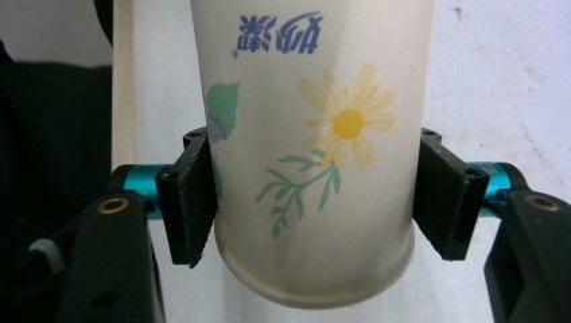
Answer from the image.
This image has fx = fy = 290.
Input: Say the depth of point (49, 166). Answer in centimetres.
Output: about 24.7 centimetres
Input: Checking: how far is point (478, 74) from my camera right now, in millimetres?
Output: about 222 millimetres
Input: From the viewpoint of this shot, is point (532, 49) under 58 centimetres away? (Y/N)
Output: Y
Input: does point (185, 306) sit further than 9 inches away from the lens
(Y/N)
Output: N
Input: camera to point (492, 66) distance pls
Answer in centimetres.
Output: about 22.8 centimetres
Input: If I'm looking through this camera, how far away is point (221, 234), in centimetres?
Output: about 9.2 centimetres
